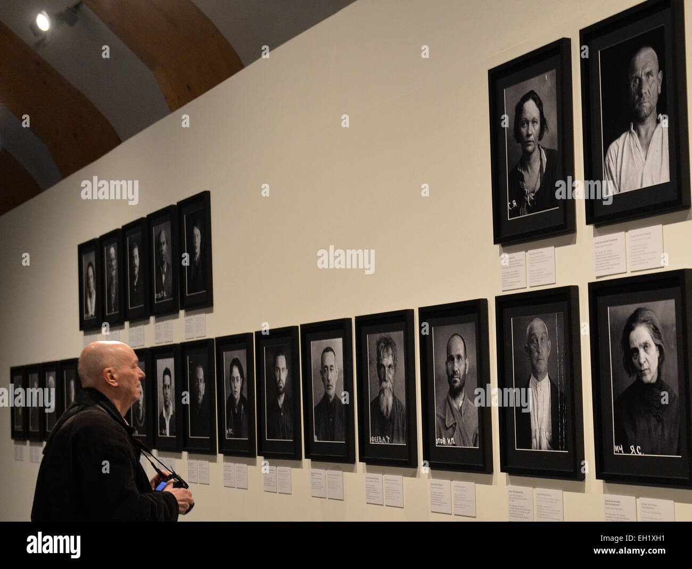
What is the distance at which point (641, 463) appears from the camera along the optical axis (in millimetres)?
4691

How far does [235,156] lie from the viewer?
29.3ft

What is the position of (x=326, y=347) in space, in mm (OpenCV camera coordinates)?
(-169, 537, 7332)

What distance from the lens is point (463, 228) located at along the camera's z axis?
604 cm

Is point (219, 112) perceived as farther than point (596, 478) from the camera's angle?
Yes

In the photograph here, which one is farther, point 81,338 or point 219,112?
point 81,338

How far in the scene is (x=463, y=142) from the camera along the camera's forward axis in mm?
6105

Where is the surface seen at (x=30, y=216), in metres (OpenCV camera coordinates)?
(-5.17, -1.11, 14.16)

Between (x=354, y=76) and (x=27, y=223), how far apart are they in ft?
28.8

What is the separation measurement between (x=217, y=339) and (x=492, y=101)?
4340 mm

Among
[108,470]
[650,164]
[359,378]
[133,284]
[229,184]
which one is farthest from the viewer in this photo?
[133,284]

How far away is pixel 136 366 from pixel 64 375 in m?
6.51

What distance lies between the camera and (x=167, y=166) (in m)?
10.3

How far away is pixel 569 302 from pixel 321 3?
5.35 metres

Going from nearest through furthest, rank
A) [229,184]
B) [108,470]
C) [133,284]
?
[108,470], [229,184], [133,284]

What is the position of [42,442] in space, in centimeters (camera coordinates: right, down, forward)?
(-458, 239, 1305)

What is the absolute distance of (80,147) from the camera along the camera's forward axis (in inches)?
549

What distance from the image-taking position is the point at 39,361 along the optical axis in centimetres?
1366

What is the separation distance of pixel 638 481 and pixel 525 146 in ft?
7.15

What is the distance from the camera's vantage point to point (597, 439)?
4922 millimetres

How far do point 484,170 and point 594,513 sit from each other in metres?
2.34

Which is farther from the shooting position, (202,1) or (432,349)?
(202,1)

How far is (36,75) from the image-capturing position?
13.2m
